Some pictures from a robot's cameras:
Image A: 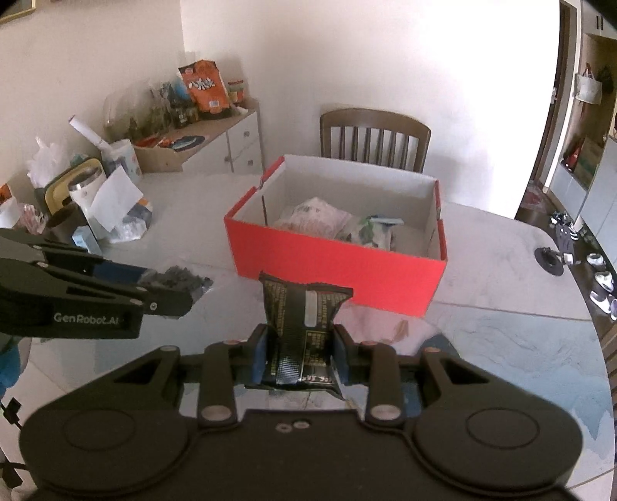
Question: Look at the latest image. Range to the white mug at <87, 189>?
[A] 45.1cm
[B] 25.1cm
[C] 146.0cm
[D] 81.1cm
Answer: [A]

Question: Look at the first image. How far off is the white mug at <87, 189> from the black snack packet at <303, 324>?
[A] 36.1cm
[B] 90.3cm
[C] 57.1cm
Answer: [C]

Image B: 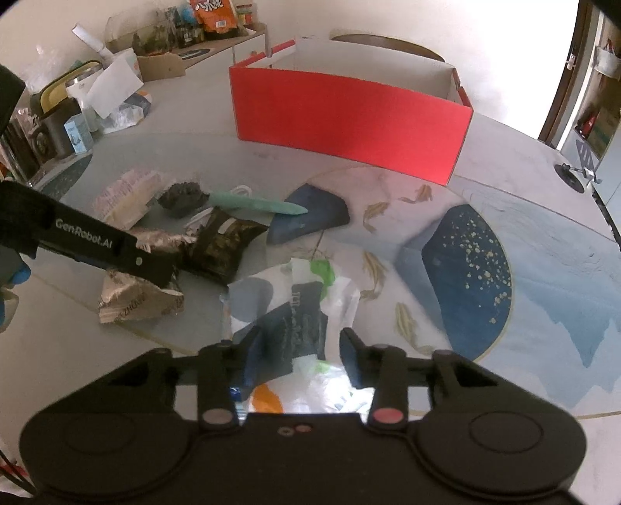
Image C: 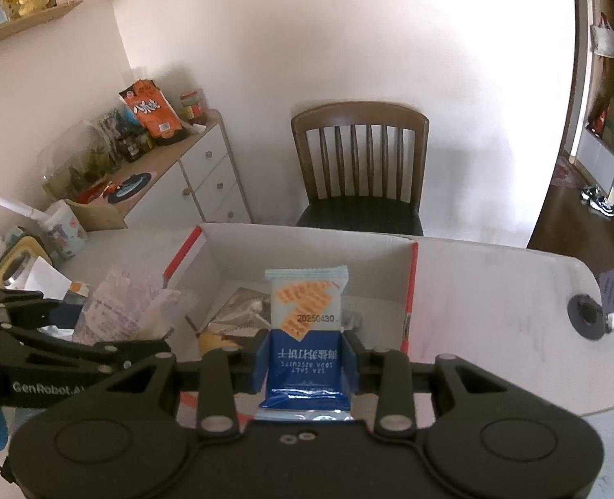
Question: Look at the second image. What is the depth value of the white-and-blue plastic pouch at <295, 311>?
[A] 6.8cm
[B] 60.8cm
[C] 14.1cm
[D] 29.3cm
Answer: [C]

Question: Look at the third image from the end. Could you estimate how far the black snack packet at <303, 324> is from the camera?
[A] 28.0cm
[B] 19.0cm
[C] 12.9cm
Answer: [C]

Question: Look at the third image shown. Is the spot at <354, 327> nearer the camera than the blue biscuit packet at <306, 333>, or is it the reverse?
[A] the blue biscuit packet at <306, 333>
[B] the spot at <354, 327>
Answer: [A]

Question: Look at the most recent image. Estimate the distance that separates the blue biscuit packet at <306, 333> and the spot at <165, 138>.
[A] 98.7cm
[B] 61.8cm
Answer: [A]

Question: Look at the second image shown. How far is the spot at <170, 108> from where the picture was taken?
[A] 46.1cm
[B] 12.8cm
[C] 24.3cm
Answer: [A]

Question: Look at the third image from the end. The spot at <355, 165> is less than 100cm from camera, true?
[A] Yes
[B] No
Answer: [A]

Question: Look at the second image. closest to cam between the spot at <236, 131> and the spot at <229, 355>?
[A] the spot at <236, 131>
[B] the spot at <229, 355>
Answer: [B]

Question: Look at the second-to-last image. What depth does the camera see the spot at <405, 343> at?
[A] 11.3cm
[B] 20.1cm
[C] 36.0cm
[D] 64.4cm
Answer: [B]

